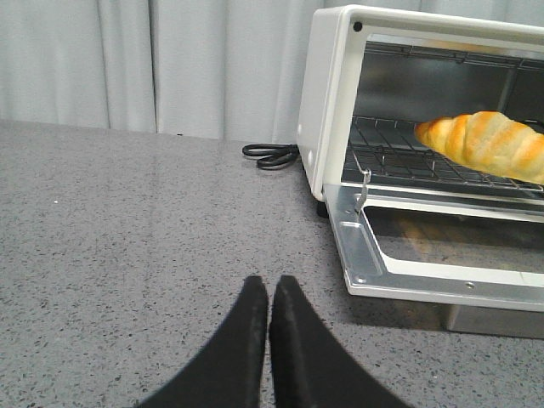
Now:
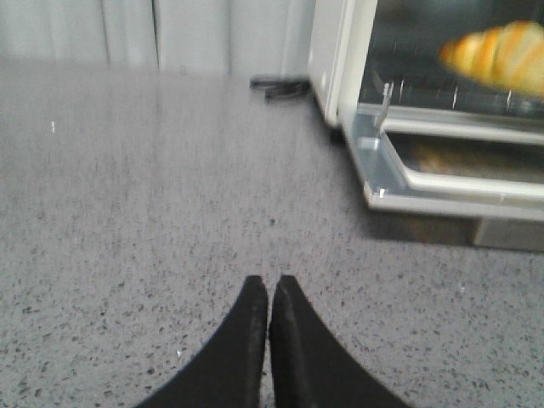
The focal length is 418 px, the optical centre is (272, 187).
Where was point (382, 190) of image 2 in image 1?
[360, 281]
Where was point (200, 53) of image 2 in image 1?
[196, 121]
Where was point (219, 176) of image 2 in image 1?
[211, 256]
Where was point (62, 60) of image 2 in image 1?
[65, 128]
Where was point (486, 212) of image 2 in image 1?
[455, 302]
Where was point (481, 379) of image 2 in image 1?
out of view
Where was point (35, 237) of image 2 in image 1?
[38, 328]
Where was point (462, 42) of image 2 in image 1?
[435, 125]
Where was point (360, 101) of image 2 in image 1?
[344, 179]
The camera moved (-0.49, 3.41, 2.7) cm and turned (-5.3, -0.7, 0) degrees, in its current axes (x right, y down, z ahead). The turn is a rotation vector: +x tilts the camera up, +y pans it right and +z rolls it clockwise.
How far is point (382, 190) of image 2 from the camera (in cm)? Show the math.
In image 1: (360, 281)
Lens distortion: small
Corrected for the turn = (360, 281) rotated by (5.3, 0.7, 0) degrees = (364, 241)
Disparity in y = 241 - 190 = 51 px
Pixels from centre = 241 - 187 = 54 px
Depth = (focal length * move down - pixels from centre * move ahead) / disparity = (418 * 3.41 - 54 * 2.7) / 51 = (1425.38 - 145.8) / 51 = 1279.58 / 51 = 25.1 cm
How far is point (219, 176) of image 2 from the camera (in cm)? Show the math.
In image 1: (211, 256)
Lens distortion: small
Corrected for the turn = (211, 256) rotated by (5.3, 0.7, 0) degrees = (217, 217)
Disparity in y = 217 - 176 = 41 px
Pixels from centre = 217 - 187 = 30 px
Depth = (focal length * move down - pixels from centre * move ahead) / disparity = (418 * 3.41 - 30 * 2.7) / 41 = (1425.38 - 81) / 41 = 1344.38 / 41 = 32.8 cm
